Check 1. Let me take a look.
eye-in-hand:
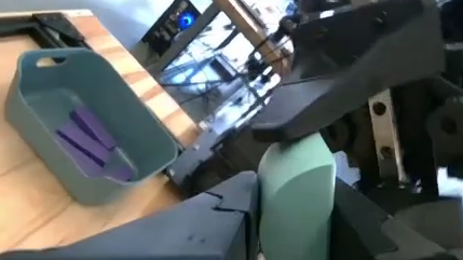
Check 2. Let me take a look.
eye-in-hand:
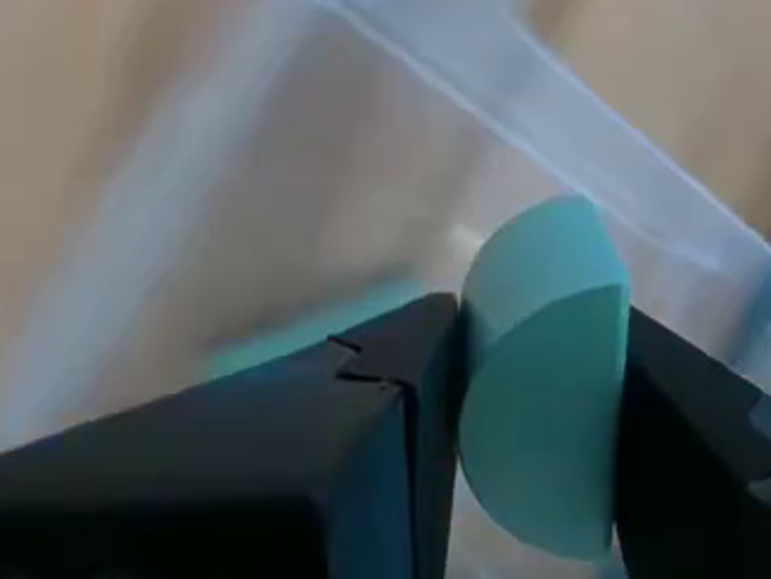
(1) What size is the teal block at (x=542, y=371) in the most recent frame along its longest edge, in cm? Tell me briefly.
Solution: It measures roughly 4.2 cm.
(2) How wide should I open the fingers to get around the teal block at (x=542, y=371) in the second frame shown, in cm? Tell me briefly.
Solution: That'd be about 1.6 cm.
